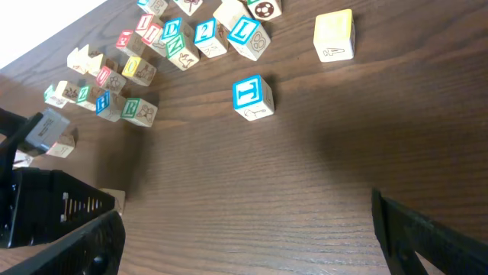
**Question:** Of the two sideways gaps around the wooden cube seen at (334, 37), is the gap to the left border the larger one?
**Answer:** Yes.

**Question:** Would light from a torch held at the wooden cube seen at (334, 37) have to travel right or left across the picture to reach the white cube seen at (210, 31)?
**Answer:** Left.

